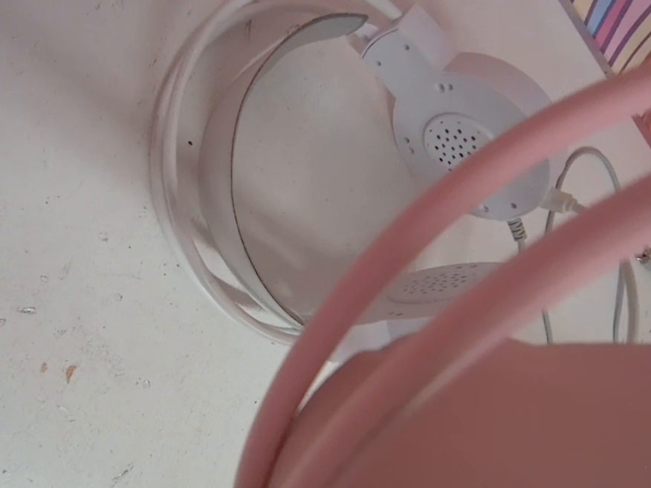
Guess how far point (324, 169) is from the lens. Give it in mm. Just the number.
317
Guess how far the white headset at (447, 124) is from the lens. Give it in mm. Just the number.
308
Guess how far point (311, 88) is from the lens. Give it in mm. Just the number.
310
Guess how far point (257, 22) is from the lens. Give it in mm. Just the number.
285
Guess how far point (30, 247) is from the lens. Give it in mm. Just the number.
211
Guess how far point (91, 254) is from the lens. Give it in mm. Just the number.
228
